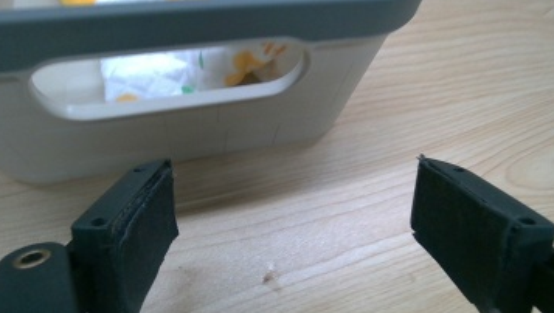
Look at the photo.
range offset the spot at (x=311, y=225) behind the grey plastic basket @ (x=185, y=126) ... 2.8 cm
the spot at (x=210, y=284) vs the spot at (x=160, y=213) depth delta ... 5.1 cm
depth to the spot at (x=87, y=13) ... 7.9 cm
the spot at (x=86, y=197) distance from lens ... 14.7 cm
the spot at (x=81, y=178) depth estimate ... 15.1 cm
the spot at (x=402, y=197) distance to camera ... 17.3 cm
